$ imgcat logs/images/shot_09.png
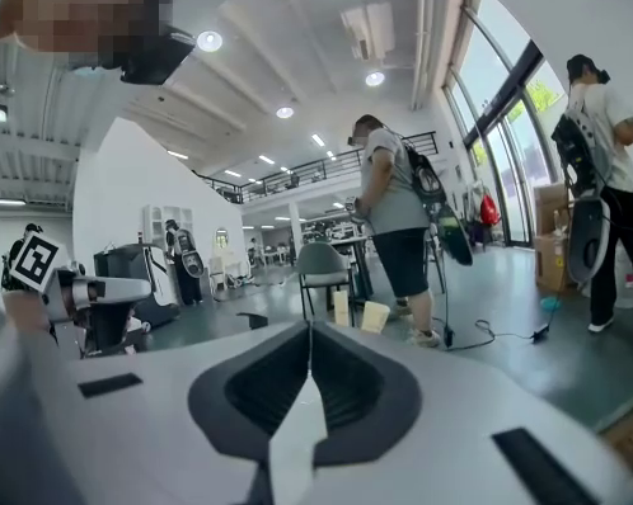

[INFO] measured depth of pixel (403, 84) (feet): 16
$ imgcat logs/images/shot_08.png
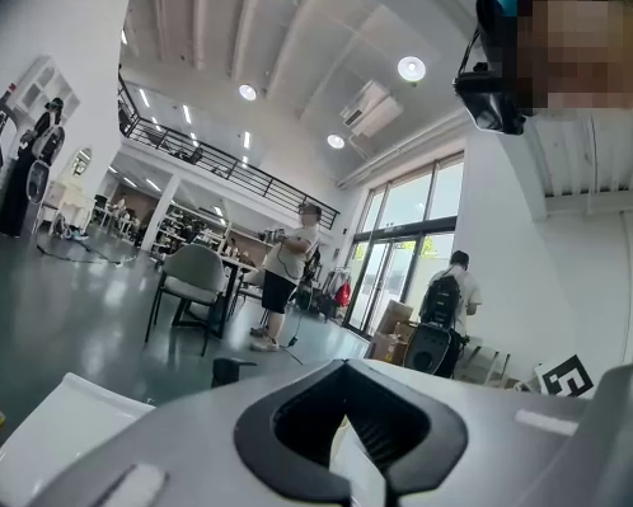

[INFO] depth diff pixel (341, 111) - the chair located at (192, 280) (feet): 13
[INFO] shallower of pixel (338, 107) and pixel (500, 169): pixel (500, 169)
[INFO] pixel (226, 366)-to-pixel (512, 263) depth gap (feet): 5
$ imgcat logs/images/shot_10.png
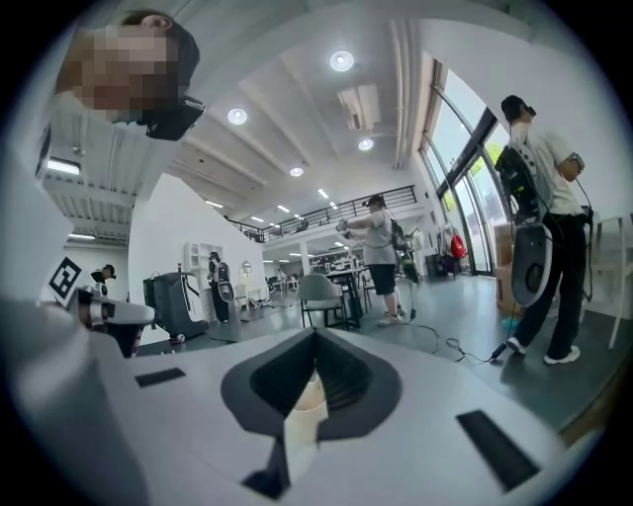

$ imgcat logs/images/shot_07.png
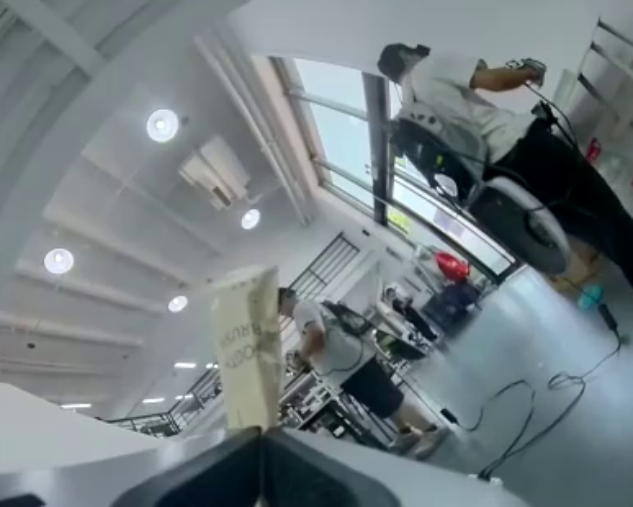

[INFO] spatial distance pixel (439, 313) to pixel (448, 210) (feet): 9
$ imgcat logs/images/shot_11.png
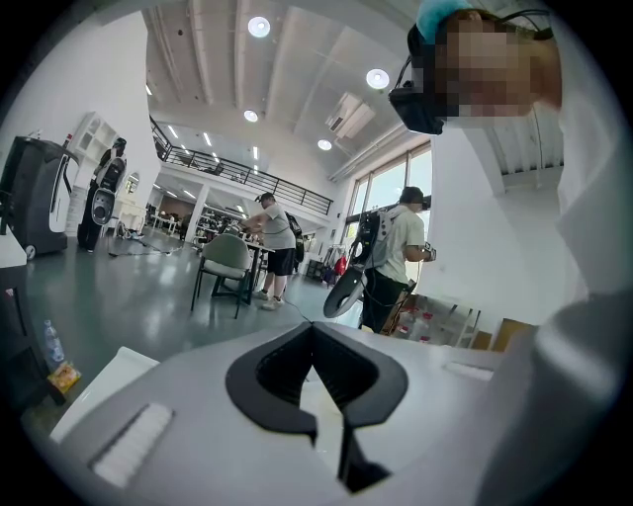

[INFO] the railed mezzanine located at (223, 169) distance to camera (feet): 19
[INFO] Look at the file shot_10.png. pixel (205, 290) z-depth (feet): 10
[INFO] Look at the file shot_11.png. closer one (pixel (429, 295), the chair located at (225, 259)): chair located at (225, 259)
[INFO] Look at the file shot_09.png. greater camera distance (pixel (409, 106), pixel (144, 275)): pixel (409, 106)
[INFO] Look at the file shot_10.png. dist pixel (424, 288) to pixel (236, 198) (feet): 34
